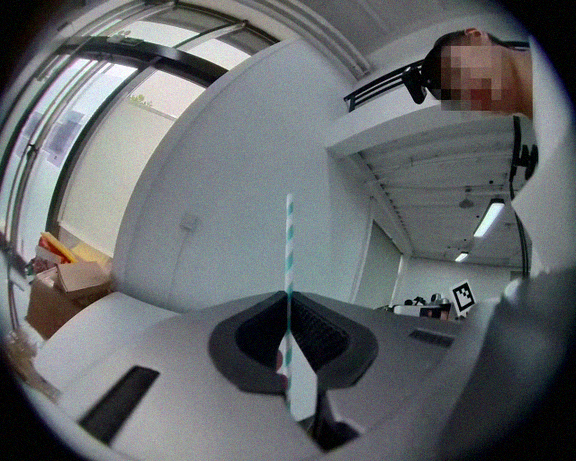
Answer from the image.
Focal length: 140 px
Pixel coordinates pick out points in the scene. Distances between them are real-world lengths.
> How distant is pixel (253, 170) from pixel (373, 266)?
approximately 324.3 centimetres
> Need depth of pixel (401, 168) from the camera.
approximately 142.7 centimetres
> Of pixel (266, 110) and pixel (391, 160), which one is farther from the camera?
pixel (391, 160)
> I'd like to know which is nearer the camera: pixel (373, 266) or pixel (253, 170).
pixel (253, 170)
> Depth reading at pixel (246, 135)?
approximately 77.9 centimetres
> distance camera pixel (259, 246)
approximately 86.9 centimetres
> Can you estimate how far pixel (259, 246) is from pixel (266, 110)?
approximately 104.0 centimetres
